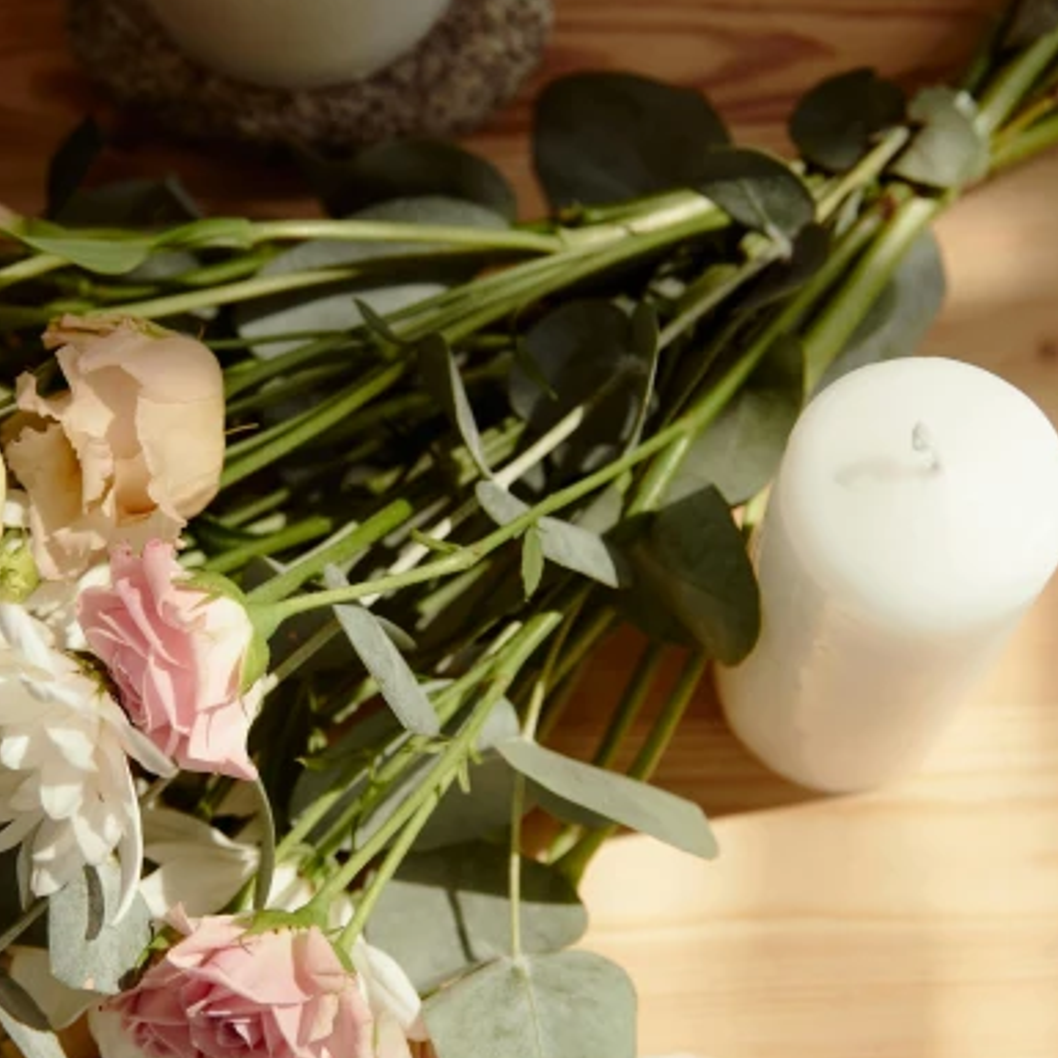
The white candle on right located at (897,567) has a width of 5.2 cm.
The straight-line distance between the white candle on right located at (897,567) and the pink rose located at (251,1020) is 15.7 cm.
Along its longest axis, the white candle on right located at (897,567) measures 8.7 cm.
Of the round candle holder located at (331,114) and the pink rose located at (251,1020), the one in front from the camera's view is the pink rose.
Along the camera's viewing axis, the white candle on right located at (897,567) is 58.2 cm out.
